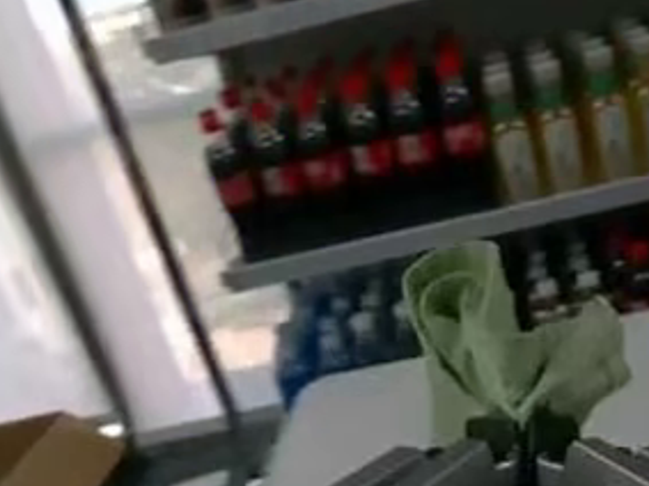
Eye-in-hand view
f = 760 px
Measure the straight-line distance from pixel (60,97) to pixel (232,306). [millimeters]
~605 millimeters
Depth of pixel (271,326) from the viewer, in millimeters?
~1805 millimeters
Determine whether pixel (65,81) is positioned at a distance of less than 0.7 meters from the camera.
no
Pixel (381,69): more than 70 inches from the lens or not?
no
